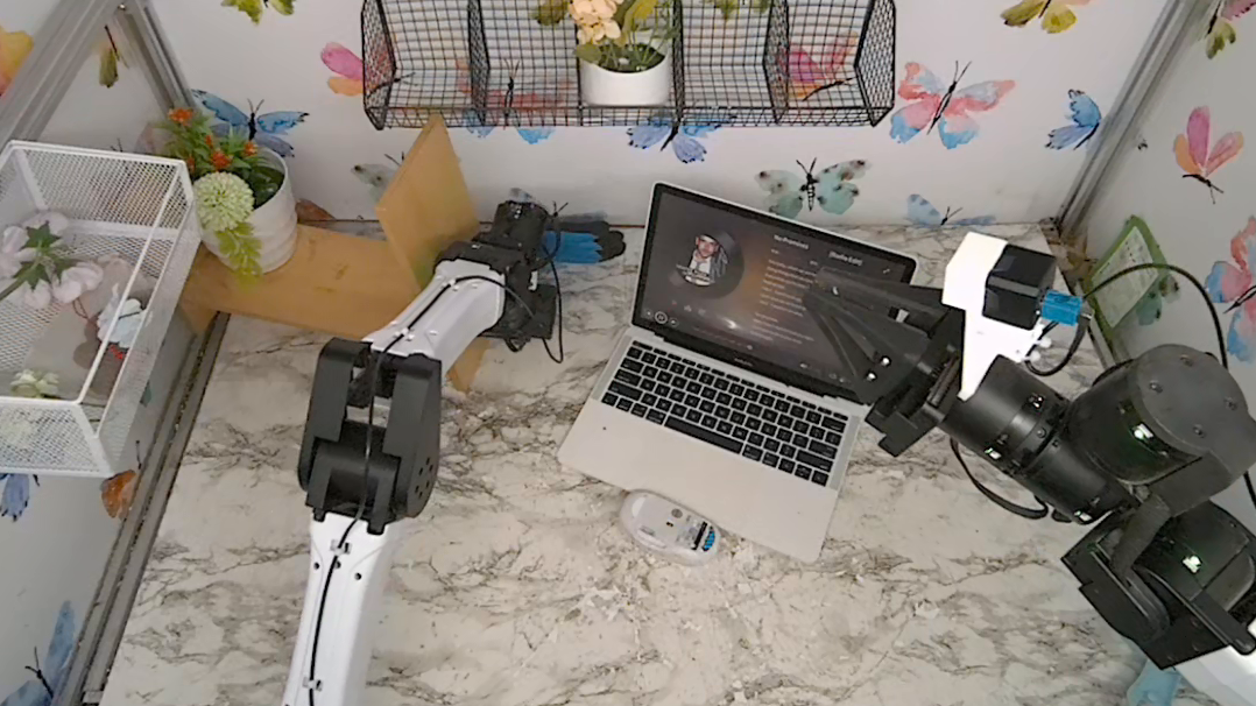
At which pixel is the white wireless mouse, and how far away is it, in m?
(656, 520), 0.922 m
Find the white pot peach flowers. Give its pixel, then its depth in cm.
(626, 19), 87.9 cm
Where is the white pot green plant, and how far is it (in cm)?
(245, 204), 95.6 cm
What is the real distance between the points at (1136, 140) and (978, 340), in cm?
84.6
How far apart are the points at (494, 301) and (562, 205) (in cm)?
45.0
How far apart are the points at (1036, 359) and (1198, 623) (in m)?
0.151
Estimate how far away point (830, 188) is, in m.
1.202
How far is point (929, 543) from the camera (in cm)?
93.6
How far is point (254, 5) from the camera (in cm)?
101.1
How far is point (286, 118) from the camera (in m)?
1.142
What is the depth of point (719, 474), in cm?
98.5
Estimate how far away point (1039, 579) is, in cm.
91.2
